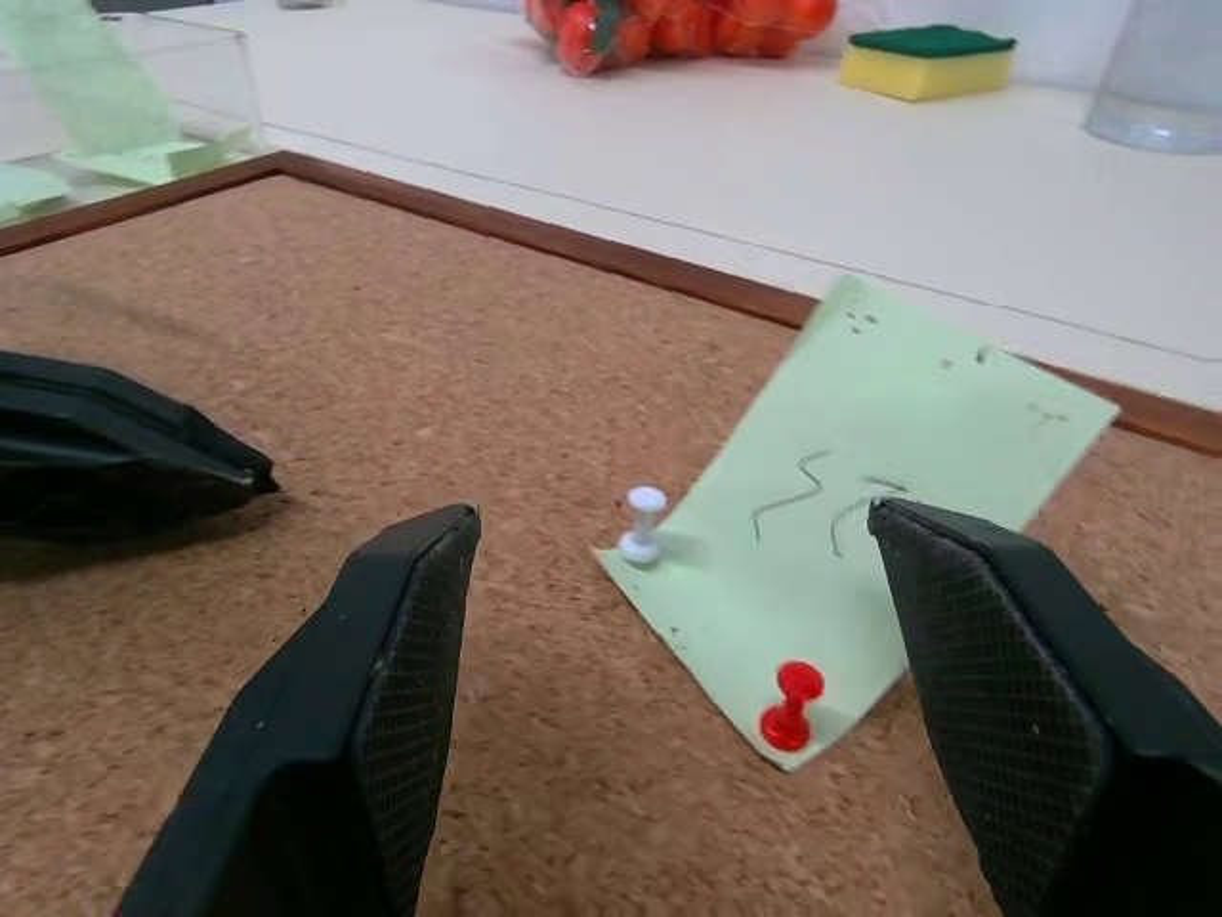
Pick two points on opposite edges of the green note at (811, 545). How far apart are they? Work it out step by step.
Real size ≈ 7.2 cm
Opposite edges: (695, 677), (990, 343)
Apparent size = √((990 - 695)² + (677 - 343)²) = 446 px
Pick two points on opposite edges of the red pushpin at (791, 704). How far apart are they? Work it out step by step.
Real size ≈ 1.4 cm
Opposite edges: (779, 750), (803, 662)
Apparent size = √((803 - 779)² + (750 - 662)²) = 91 px
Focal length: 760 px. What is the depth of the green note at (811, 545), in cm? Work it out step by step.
Distance = focal length · real size / apparent size = 760 · 7.2 / 446 = 12.3 cm
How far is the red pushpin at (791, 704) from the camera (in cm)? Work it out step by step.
Distance = focal length · real size / apparent size = 760 · 1.4 / 91 = 11.7 cm
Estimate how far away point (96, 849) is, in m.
0.095
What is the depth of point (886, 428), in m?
0.127
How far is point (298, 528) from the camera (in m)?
0.143
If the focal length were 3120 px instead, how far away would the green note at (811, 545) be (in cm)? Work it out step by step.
Distance = focal length · real size / apparent size = 3120 · 7.2 / 446 = 50.4 cm
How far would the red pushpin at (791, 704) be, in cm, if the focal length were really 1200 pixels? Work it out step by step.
Distance = focal length · real size / apparent size = 1200 · 1.4 / 91 = 18.5 cm
